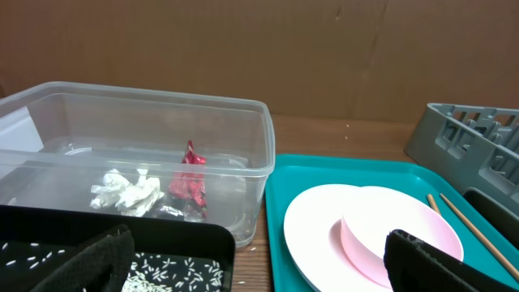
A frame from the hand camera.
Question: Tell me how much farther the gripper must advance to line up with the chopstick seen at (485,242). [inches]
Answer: 6.9 in

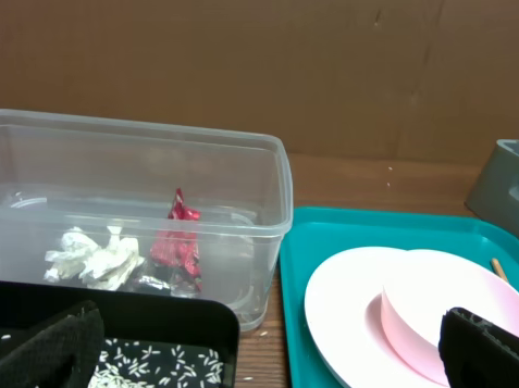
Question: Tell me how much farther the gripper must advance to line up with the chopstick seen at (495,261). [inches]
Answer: 10.4 in

